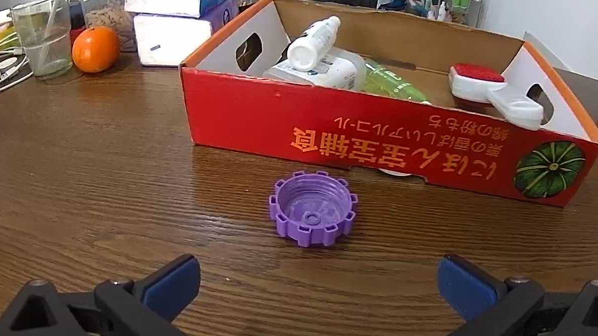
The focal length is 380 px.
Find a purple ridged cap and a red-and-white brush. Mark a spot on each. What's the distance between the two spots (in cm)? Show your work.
Purple ridged cap: at (314, 208), depth ≈ 24.3 cm
Red-and-white brush: at (492, 83), depth ≈ 30.8 cm
Offset in the image plane ≈ 19.0 cm
Depth offset = 30.8 − 24.3 = 6.5 cm
Distance = √(offset in the image plane² + depth offset²) = √(19.0² + 6.5²) = 20.1 cm
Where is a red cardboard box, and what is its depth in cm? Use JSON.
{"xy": [371, 151], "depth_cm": 27.1}
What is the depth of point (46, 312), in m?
0.07
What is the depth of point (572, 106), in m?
0.28
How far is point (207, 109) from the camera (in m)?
0.27
